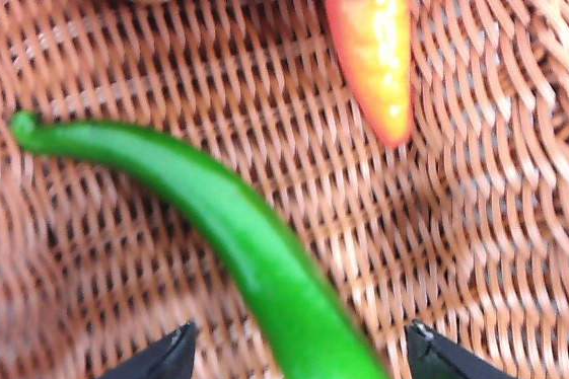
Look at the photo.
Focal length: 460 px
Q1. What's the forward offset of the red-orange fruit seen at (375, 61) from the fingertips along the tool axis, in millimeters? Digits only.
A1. 53

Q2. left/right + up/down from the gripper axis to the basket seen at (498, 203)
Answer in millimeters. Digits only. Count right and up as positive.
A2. 61, 32

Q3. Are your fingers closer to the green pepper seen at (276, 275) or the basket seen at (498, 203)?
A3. green pepper

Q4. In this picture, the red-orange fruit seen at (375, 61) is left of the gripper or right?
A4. right

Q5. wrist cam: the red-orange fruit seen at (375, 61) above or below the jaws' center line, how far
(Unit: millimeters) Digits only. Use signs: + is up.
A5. 74

